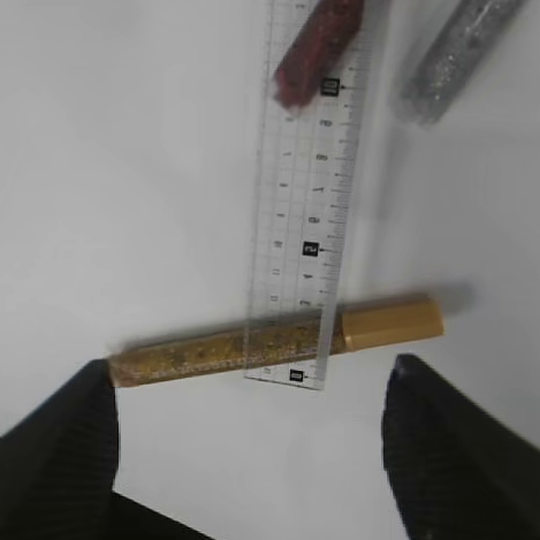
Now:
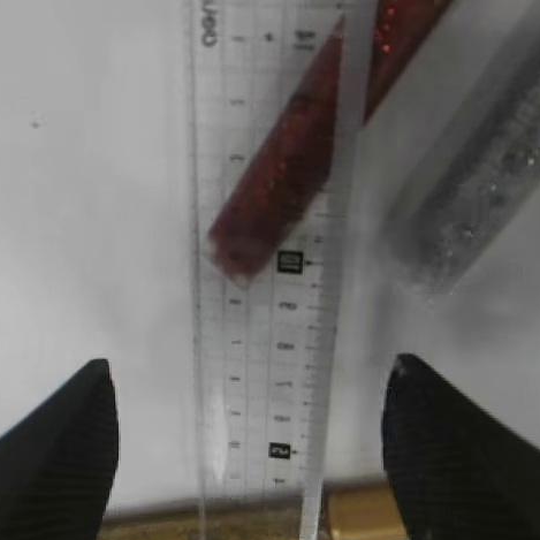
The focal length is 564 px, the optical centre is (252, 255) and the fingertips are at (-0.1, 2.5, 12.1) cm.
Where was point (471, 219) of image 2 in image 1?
[455, 56]
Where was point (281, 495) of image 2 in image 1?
[309, 293]
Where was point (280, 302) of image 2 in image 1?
[320, 120]
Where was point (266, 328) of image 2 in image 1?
[309, 142]
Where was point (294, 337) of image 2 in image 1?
[328, 150]
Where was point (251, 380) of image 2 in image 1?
[294, 186]
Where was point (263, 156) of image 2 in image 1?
[317, 6]
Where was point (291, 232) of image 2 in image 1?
[332, 66]
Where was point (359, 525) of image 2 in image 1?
[366, 330]
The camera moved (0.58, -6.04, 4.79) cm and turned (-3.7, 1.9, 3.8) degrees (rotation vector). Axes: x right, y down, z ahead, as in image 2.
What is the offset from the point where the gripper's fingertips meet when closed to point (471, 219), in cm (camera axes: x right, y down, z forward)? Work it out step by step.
Match in image 1: (455, 56)
Lens distortion: small
Corrected for the turn = (455, 56) rotated by (3.7, -1.9, -3.8) degrees = (424, 4)
Disparity in y = 4 - 219 = -215 px
Pixels from centre = 4 - 255 = -251 px
Depth = (focal length * move down - pixels from centre * move ahead) / disparity = (564 * (-6.04) - (-251) * 4.79) / (-215) = (-3406.56 - (-1202.29)) / (-215) = -2204.27 / (-215) = 10.3 cm
Right of the camera = (x - centre x) * depth / focal length = (471 - 252) * 10.3 / 564 = 4.0 cm
Down from the camera = (y - centre y) * depth / focal length = (219 - 255) * 10.3 / 564 = -0.7 cm
From the fingertips = (right, down, depth) - fingertips = (4.0, -0.7, 10.3) - (-0.1, 2.5, 12.1) = (4.1, -3.2, -1.8) cm
Between the fingers? no
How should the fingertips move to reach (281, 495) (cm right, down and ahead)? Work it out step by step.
Match in image 1: (309, 293)
Lens distortion: small
Corrected for the turn = (309, 293) rotated by (3.7, -1.9, -3.8) degrees = (291, 253)
Disparity in y = 253 - 495 = -242 px
Pixels from centre = 253 - 255 = -2 px
Depth = (focal length * move down - pixels from centre * move ahead) / disparity = (564 * (-6.04) - (-2) * 4.79) / (-242) = (-3406.56 - (-9.58)) / (-242) = -3396.98 / (-242) = 14.0 cm
Right of the camera = (x - centre x) * depth / focal length = (281 - 252) * 14.0 / 564 = 0.7 cm
Down from the camera = (y - centre y) * depth / focal length = (495 - 255) * 14.0 / 564 = 6.0 cm
From the fingertips = (right, down, depth) - fingertips = (0.7, 6.0, 14.0) - (-0.1, 2.5, 12.1) = (0.8, 3.5, 1.9) cm
Between the fingers? no
